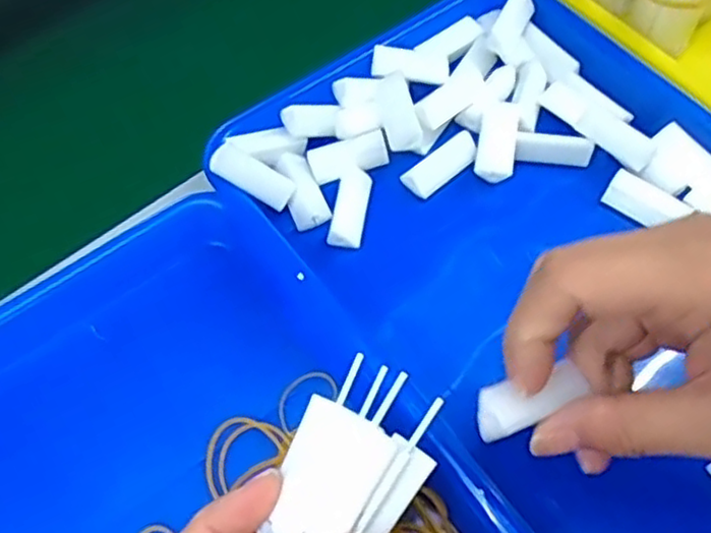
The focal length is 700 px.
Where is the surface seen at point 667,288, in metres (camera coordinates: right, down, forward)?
(0.098, 0.007, 0.219)

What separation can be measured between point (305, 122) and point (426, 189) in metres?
0.080

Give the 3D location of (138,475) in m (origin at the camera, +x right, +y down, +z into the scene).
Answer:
(-0.120, 0.116, 0.387)

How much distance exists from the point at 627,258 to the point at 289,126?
229mm

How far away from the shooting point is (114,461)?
0.383 m

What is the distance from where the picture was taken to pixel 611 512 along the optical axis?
0.321 meters

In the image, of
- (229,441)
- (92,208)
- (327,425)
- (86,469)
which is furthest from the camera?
(92,208)

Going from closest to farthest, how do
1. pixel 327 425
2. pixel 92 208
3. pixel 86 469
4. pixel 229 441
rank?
1. pixel 327 425
2. pixel 229 441
3. pixel 86 469
4. pixel 92 208

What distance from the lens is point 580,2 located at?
0.440 metres

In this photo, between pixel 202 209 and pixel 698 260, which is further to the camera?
pixel 202 209

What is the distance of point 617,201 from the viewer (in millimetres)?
390

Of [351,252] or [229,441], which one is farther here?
[351,252]

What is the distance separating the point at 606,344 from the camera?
0.277 m

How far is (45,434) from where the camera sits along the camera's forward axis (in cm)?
37.1

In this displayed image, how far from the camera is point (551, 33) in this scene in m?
0.439

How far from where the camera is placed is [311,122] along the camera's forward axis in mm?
404

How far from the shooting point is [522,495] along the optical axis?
324mm

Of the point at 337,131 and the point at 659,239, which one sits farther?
the point at 337,131

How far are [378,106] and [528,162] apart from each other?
9.2 cm

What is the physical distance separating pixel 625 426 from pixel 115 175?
2.553ft

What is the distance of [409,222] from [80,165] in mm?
613

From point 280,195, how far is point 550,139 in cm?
15.8

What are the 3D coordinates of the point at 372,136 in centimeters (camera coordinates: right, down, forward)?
(1.0, -7.5, 40.5)
